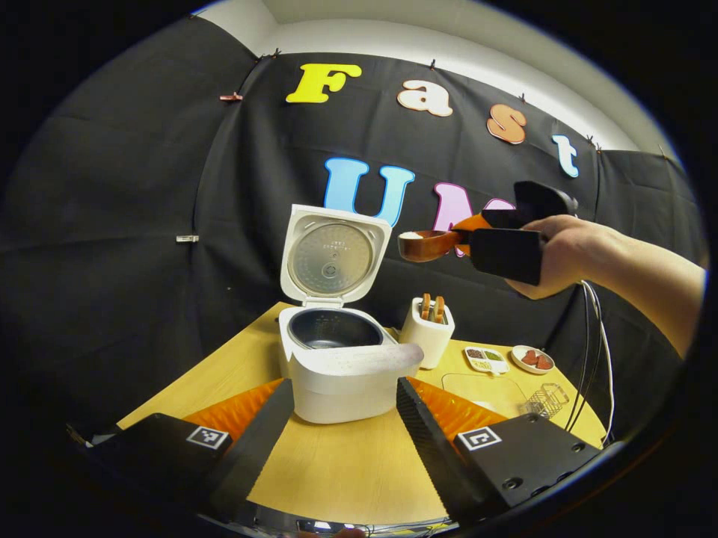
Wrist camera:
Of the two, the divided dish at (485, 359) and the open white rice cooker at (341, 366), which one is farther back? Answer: divided dish
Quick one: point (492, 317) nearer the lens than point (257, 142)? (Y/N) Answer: N
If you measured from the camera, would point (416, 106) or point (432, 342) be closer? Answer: point (432, 342)
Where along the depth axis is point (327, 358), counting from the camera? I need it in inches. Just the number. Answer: 12.8
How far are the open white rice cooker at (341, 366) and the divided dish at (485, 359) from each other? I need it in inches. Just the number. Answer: 24.2
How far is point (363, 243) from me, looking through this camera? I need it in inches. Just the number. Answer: 21.7
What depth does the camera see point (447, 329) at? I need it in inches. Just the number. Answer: 23.2
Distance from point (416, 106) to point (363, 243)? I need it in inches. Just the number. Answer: 30.1
